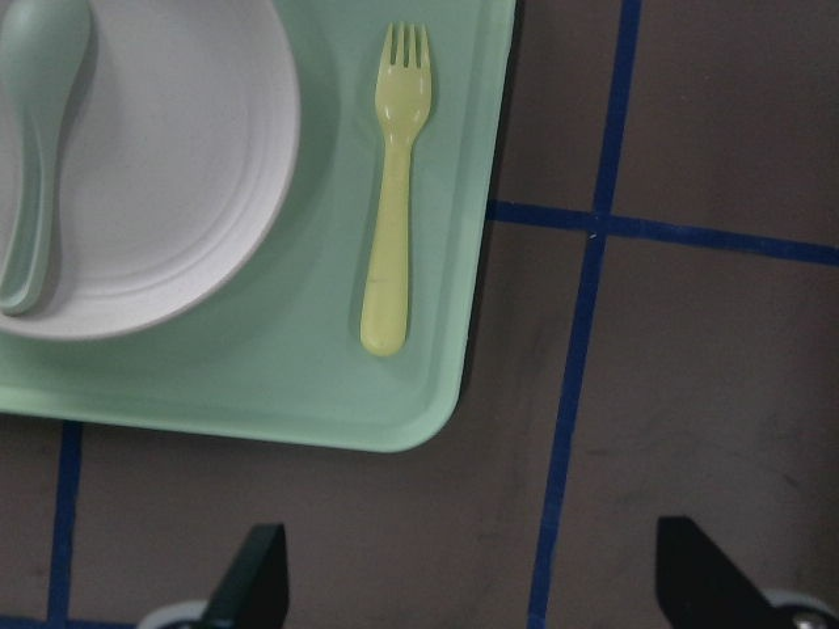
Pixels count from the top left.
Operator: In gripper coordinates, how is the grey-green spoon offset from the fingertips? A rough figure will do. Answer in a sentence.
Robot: To touch the grey-green spoon, the robot must shift its gripper 175 mm to the left, 168 mm up and 116 mm forward.
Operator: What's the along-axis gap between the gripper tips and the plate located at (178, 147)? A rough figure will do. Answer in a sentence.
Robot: To be level with the plate located at (178, 147), the gripper must still advance 133 mm.
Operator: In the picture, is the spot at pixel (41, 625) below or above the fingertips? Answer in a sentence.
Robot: The spot at pixel (41, 625) appears below the fingertips in the picture.
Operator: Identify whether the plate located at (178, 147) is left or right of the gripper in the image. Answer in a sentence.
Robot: The side of the gripper that the plate located at (178, 147) is on is the left.
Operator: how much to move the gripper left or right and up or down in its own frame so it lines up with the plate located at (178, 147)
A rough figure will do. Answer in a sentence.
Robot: The alignment correction needed for the plate located at (178, 147) in the tool frame is 125 mm to the left and 123 mm up.
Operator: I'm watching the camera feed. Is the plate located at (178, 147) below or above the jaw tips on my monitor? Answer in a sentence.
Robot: The plate located at (178, 147) appears above the jaw tips in the image.
